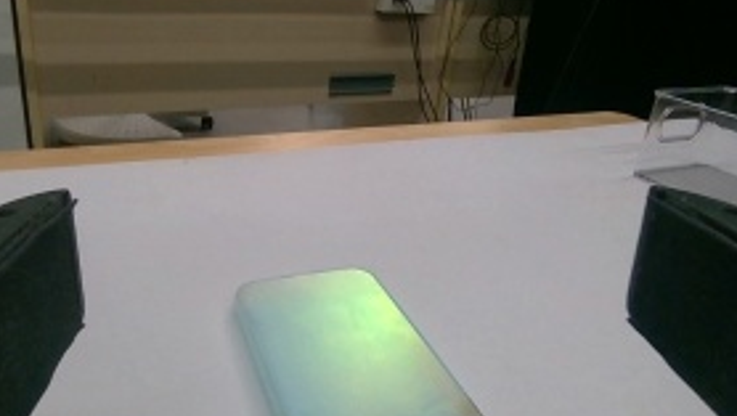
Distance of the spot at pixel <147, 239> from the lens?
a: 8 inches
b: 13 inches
b: 13 inches
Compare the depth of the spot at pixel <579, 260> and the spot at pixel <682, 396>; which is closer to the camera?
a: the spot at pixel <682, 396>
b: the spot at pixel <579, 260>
a: the spot at pixel <682, 396>
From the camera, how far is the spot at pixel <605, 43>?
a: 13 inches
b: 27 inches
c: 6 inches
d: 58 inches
d: 58 inches
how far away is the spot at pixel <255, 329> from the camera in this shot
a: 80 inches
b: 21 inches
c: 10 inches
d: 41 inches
c: 10 inches
